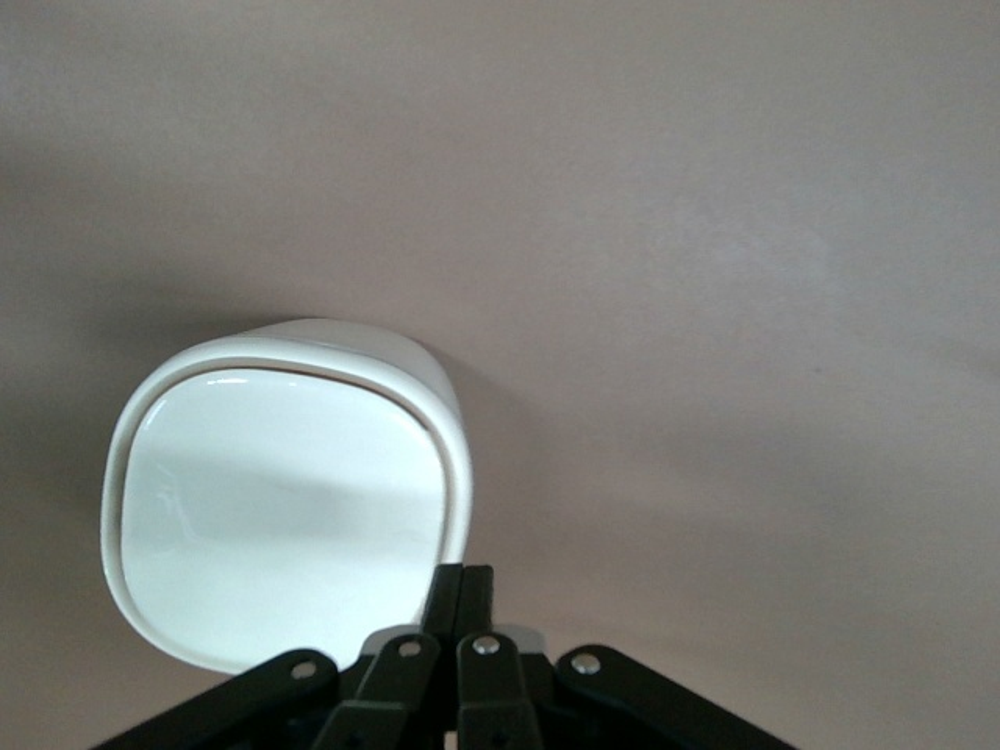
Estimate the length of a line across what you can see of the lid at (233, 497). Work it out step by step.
Real size ≈ 12.7 cm
Endpoints: (103, 503), (470, 487)
Apparent size = √((470 - 103)² + (503 - 487)²) = 367 px
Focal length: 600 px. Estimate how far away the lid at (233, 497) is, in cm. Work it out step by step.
Distance from the camera = focal length × real size / apparent size = 600 × 12.7 / 367 = 20.8 cm
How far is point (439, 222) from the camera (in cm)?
31.8
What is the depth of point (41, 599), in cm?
34.2
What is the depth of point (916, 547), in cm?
38.6
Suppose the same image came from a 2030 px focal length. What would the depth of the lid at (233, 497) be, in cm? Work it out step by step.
Distance from the camera = focal length × real size / apparent size = 2030 × 12.7 / 367 = 70.2 cm
